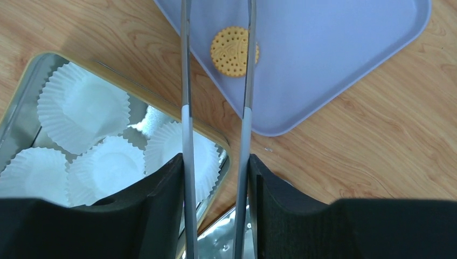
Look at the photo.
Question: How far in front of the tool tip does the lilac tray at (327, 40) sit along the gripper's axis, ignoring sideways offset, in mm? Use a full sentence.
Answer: In the gripper's forward direction, the gap from the tips to the lilac tray at (327, 40) measures 141 millimetres.

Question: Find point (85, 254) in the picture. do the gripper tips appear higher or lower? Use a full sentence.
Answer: In the picture, the gripper tips appear higher than point (85, 254).

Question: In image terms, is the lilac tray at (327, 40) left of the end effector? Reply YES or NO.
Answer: NO

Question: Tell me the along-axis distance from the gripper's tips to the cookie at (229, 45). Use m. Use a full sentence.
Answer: Counting only the direction the gripper points, the cookie at (229, 45) is ahead of the jaw tips by 0.125 metres.

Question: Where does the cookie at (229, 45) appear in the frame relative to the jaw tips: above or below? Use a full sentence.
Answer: The cookie at (229, 45) appears above the jaw tips in the frame.

